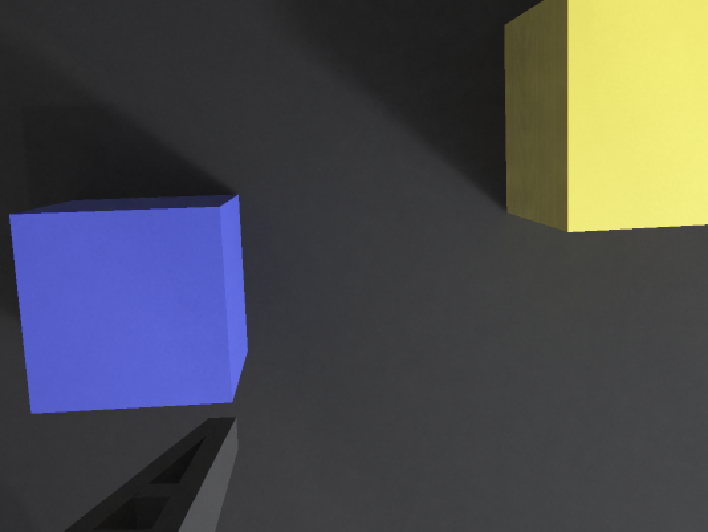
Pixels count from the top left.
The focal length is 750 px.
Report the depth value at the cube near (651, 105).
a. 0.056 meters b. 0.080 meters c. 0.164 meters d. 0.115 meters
c. 0.164 meters

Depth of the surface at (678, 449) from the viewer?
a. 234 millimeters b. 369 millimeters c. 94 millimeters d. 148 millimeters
a. 234 millimeters

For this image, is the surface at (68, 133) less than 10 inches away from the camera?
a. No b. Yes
b. Yes

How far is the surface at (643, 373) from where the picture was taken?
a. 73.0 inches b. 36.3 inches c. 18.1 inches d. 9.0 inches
d. 9.0 inches

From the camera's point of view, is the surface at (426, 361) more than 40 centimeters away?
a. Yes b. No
b. No

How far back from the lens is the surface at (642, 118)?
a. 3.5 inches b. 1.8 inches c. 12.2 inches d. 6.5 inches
d. 6.5 inches

